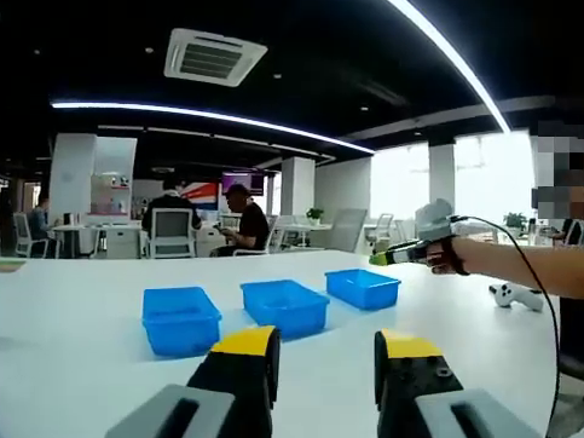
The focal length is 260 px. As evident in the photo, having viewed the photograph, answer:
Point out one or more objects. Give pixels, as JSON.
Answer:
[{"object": "white bench", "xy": [58, 326]}]

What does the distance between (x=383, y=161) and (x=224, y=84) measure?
3410 millimetres

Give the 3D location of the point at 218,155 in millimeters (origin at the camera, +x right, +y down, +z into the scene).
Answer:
(-1600, -1339, 5212)

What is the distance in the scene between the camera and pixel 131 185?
325.9 centimetres

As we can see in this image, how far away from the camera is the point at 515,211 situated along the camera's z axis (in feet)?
9.39

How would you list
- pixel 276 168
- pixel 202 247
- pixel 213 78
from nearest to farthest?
pixel 213 78, pixel 202 247, pixel 276 168

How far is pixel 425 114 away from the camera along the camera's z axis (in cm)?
342.8

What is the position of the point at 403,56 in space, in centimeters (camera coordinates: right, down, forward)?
(114.9, -175.2, 214.3)

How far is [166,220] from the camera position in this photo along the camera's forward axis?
2.39 metres

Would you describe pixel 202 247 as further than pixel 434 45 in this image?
Yes

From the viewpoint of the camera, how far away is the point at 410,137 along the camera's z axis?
416.8cm

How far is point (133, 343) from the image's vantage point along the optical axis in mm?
321

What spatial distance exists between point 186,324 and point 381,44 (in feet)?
9.00

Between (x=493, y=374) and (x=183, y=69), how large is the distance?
301.5cm

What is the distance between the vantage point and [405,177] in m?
4.41

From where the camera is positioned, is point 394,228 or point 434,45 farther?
point 394,228

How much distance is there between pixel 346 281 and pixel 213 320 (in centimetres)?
33.5

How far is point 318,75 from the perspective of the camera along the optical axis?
8.917 feet
